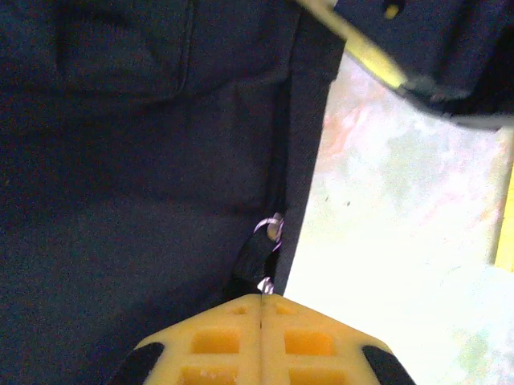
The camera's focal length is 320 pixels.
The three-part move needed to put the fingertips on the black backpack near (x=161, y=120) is 5 centimetres left, 3 centimetres up and 8 centimetres forward.
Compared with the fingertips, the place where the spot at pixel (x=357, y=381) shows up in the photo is lower.
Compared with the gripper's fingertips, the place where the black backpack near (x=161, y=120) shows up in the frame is higher.
